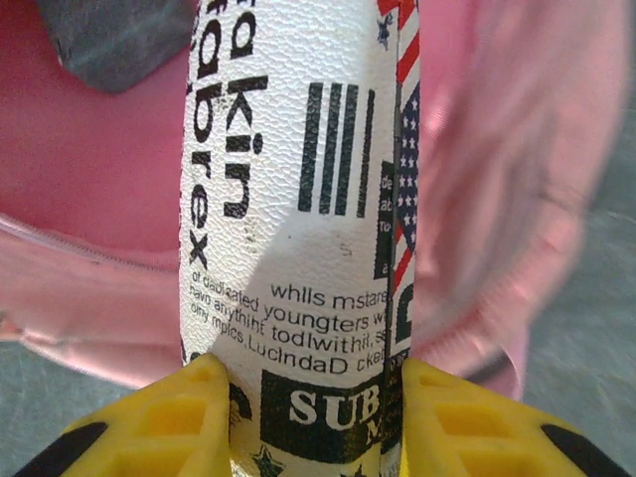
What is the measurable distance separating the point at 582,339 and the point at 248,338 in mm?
165

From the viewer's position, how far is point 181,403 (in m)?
0.070

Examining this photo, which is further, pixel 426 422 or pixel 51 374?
pixel 51 374

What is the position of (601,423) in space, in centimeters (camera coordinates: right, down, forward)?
(12.2, 8.2, 16.8)

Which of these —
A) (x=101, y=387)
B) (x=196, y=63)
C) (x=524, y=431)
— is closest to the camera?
(x=524, y=431)

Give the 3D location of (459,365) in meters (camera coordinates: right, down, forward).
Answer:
(0.065, 0.062, 0.184)

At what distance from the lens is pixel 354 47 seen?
0.233ft

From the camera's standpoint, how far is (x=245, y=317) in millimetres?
79

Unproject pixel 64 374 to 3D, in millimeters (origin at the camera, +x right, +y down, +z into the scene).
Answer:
(-170, 92, 253)

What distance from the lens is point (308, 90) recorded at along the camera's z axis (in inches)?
2.82

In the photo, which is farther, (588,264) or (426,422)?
(588,264)

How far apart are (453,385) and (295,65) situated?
0.226 feet

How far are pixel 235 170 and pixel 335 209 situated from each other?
2.3 centimetres

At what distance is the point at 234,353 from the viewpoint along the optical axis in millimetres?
81

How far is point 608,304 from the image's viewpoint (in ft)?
0.565

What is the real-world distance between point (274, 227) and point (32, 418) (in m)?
0.287

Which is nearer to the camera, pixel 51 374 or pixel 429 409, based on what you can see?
pixel 429 409

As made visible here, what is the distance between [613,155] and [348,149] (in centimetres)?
17.0

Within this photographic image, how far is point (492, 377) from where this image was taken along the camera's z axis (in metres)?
0.180

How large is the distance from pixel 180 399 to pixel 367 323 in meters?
0.037

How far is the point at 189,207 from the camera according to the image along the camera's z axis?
0.095 m

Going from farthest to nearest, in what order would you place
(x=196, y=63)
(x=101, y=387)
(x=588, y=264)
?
1. (x=101, y=387)
2. (x=588, y=264)
3. (x=196, y=63)

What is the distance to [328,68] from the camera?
2.80 inches
